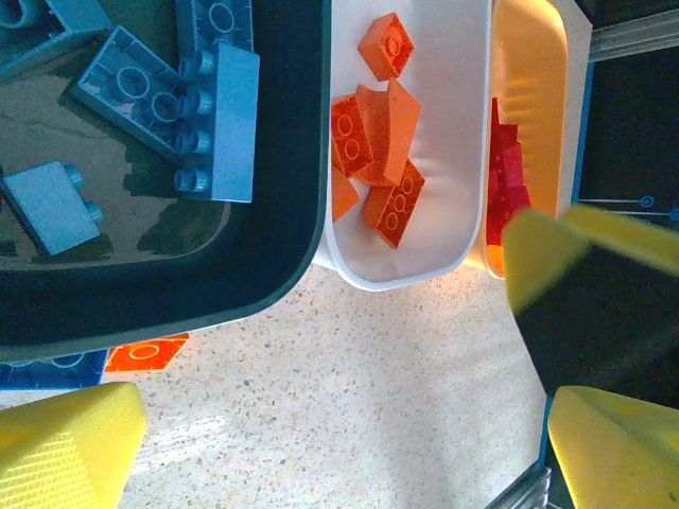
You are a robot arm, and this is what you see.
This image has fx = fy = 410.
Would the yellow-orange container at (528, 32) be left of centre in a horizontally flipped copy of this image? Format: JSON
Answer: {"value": "yes"}
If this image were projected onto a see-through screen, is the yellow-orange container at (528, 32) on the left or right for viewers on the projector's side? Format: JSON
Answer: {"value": "right"}
